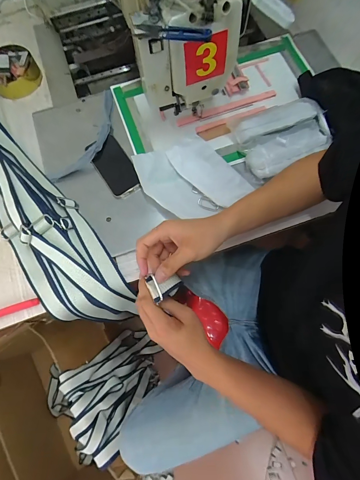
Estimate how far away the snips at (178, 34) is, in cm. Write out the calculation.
Endpoints: (136, 30), (212, 36)
Physical span: about 10.5 cm
Span in the image = sqrt((212 - 136)^2 + (36 - 30)^2) = 76 px
Focal length: about 260 px
Distance = focal length * physical span / span in the image = 260 * 10.5 / 76 = 35.9 cm
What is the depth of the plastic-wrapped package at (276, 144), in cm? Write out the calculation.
Endpoints: (245, 157), (325, 119)
Physical span: about 18.8 cm
Span in the image = sqrt((325 - 245)^2 + (157 - 119)^2) = 89 px
Distance = focal length * physical span / span in the image = 260 * 18.8 / 89 = 54.9 cm
